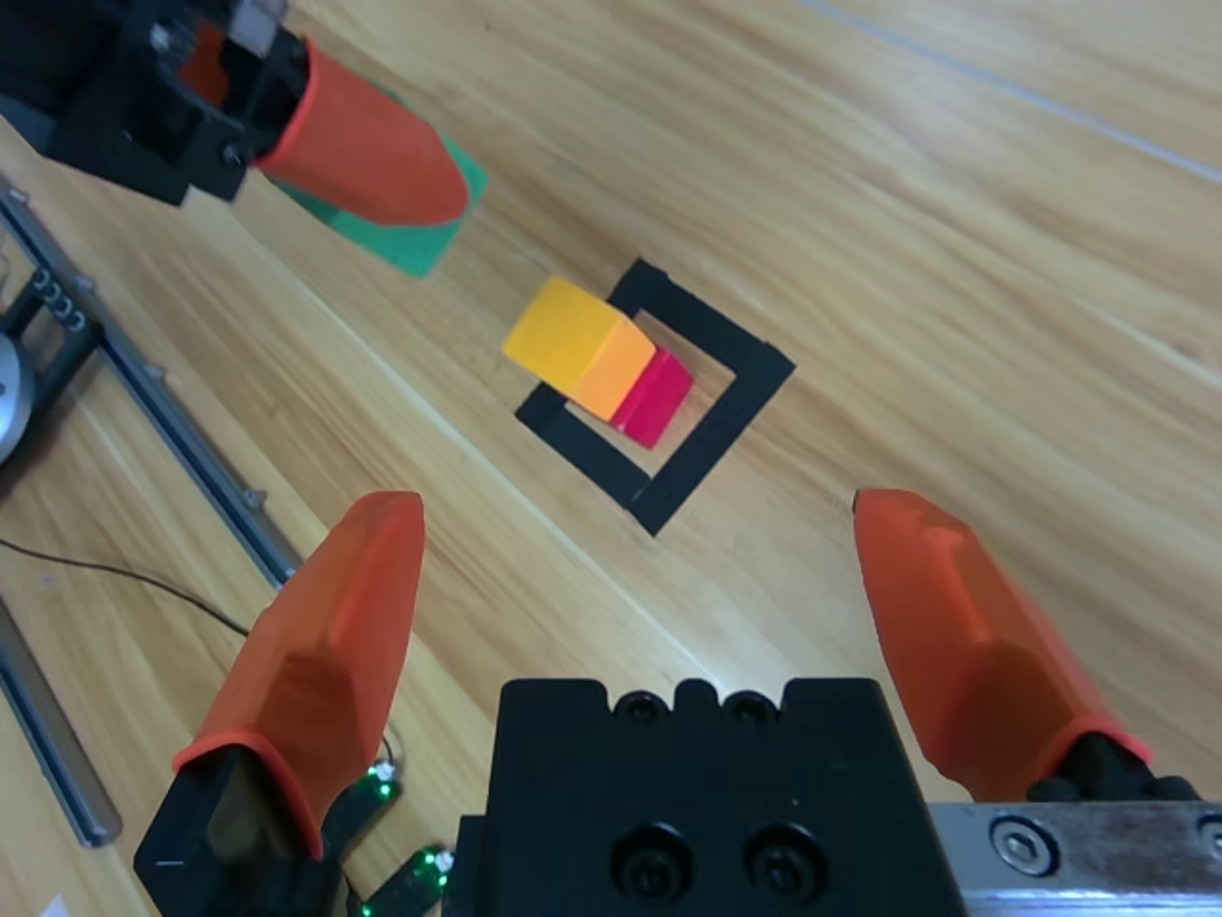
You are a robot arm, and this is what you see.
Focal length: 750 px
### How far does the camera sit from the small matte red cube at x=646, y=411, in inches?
13 in

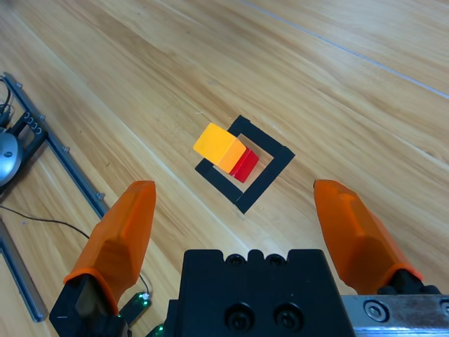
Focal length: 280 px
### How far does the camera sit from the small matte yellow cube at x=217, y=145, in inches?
12 in

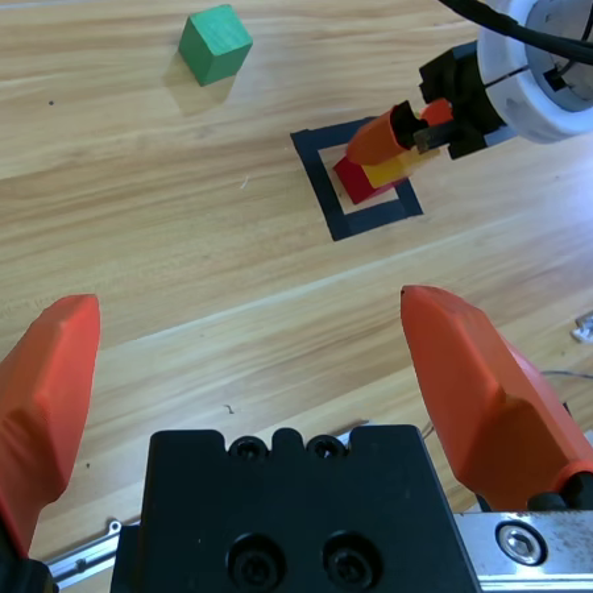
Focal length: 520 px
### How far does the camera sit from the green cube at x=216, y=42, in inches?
16 in

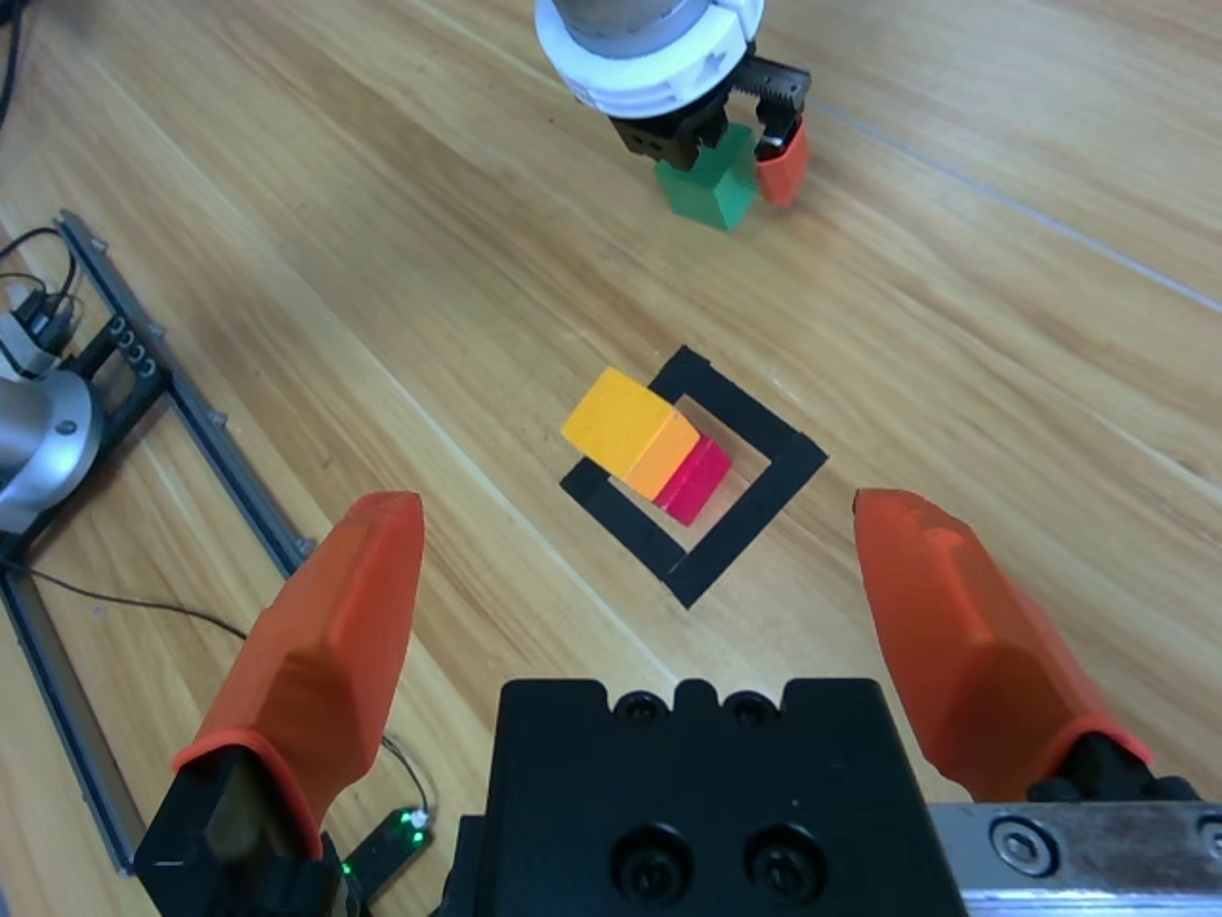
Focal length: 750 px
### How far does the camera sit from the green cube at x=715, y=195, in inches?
15 in

